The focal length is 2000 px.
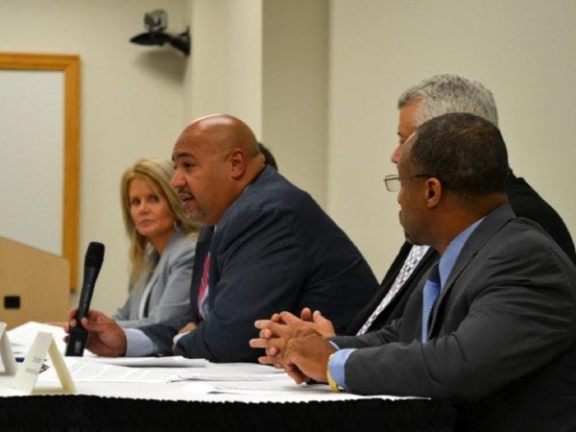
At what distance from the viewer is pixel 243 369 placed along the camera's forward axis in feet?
14.6

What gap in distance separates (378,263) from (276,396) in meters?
5.39

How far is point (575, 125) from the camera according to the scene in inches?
223

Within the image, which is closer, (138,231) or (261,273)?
(261,273)

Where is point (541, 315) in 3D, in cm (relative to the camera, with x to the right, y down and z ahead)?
(40, 16, 316)

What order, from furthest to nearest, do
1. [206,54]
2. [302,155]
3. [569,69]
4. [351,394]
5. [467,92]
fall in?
1. [206,54]
2. [302,155]
3. [569,69]
4. [467,92]
5. [351,394]

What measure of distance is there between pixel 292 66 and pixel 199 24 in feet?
14.4

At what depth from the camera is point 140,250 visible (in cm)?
788

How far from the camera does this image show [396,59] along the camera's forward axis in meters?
8.43

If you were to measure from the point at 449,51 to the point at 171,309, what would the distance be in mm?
1457

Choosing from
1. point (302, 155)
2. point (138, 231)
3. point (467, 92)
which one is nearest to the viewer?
point (467, 92)

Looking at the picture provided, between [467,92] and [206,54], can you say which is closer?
[467,92]

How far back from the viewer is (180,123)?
15.1 m

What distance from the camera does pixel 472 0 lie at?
279 inches

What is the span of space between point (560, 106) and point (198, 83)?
8.07m

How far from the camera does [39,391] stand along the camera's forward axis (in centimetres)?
326

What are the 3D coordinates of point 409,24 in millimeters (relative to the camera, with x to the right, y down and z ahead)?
(497, -784, 8187)

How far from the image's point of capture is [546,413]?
10.6 feet

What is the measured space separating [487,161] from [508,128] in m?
2.93

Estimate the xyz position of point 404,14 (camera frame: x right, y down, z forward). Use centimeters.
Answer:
(48, -83, 830)

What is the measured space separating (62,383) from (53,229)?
11460 millimetres

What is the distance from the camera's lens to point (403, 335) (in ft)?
12.8

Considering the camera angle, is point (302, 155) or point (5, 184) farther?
point (5, 184)
